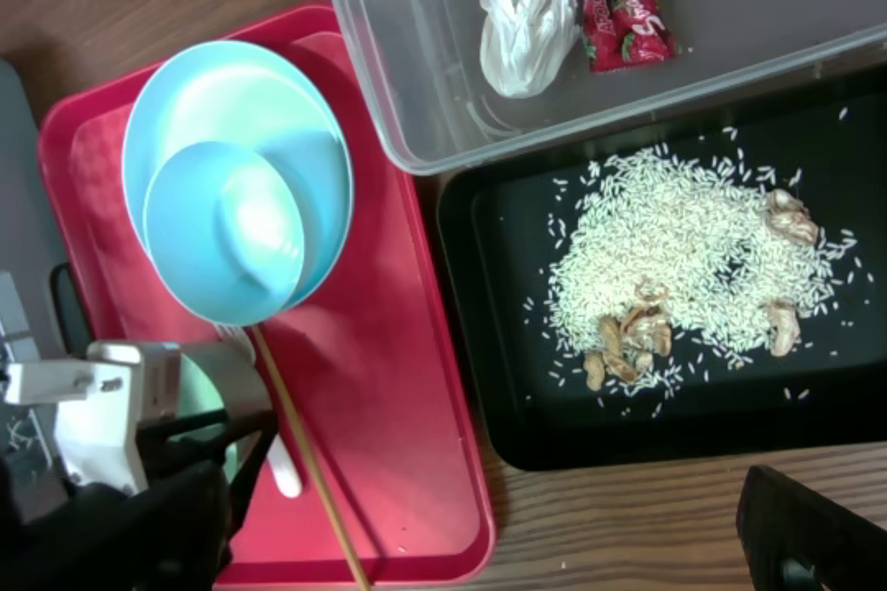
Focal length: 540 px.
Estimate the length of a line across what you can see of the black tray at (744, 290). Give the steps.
Real span ≈ 19.4 cm
Opposite edges: (707, 112), (778, 447)
Span in pixels = √((778 − 707)² + (447 − 112)²) = 342 px
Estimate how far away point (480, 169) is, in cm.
32.3
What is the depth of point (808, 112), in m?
0.284
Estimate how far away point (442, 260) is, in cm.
35.2
